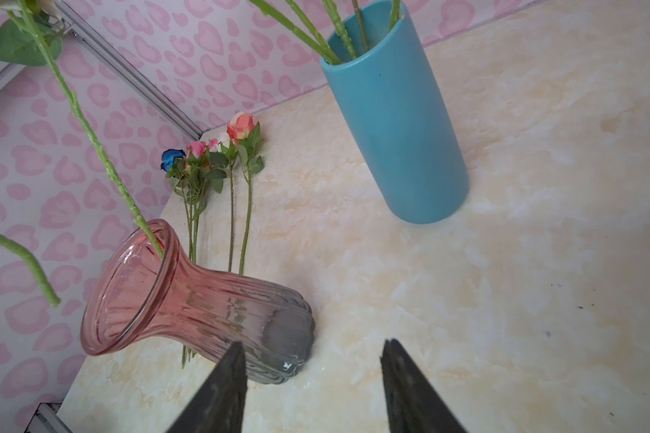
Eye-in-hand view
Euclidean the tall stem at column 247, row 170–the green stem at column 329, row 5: 42 cm
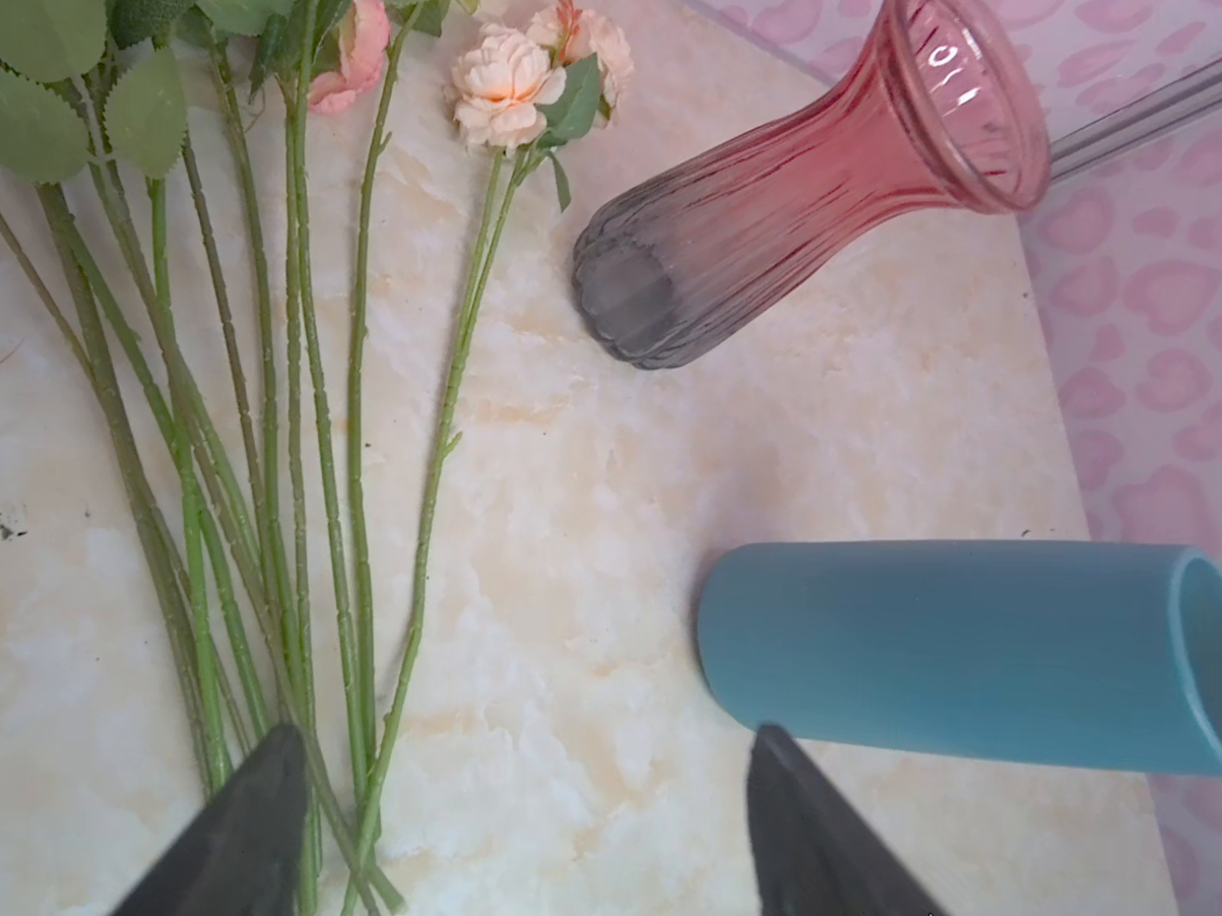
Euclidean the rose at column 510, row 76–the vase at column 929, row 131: 21 cm
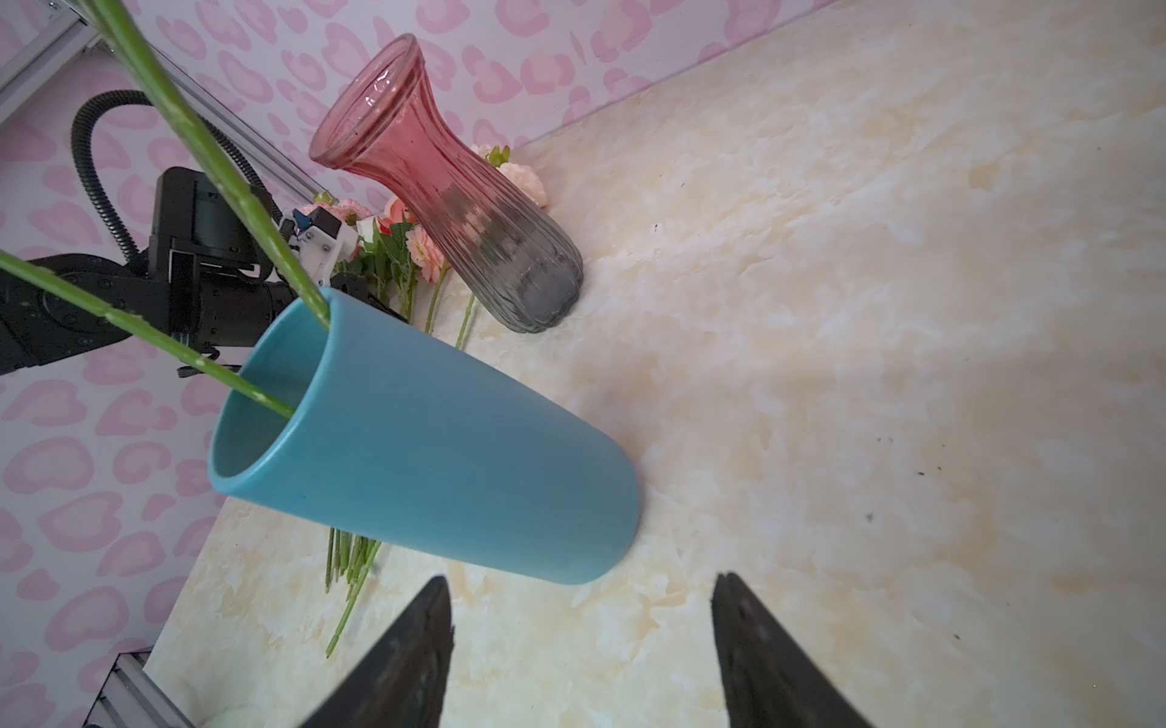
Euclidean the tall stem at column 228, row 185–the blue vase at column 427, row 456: 9 cm
